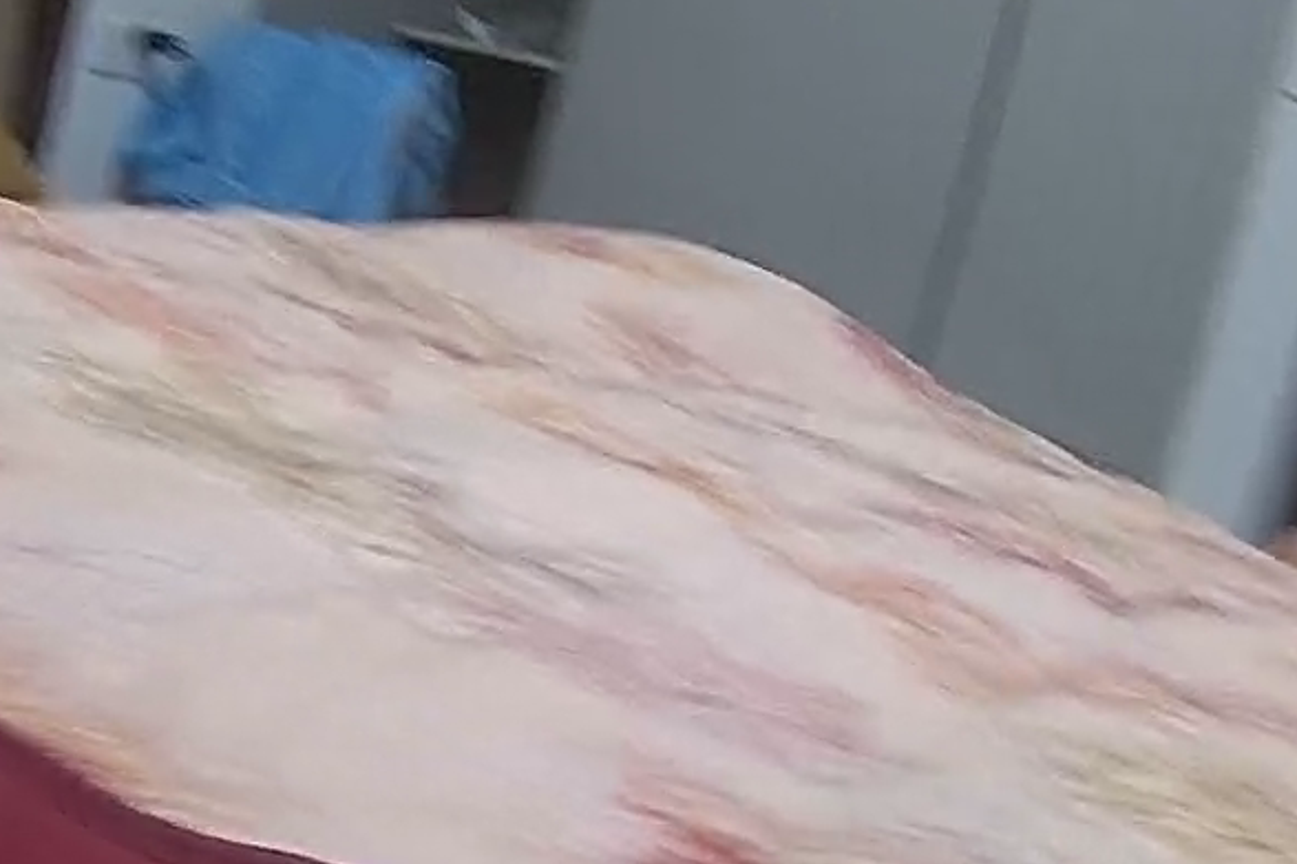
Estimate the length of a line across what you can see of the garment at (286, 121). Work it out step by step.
Real size ~ 57.0 cm
Endpoints: (142, 108), (456, 138)
Apparent size = sqrt((456 - 142)**2 + (138 - 108)**2) = 315 px
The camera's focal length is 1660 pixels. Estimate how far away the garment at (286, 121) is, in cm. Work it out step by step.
Distance from the camera = focal length * real size / apparent size = 1660 * 57.0 / 315 = 300.4 cm
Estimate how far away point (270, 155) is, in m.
2.777
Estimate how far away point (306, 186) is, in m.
2.766
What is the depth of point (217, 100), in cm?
279.8
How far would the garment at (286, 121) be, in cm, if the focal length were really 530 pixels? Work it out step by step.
Distance from the camera = focal length * real size / apparent size = 530 * 57.0 / 315 = 95.9 cm
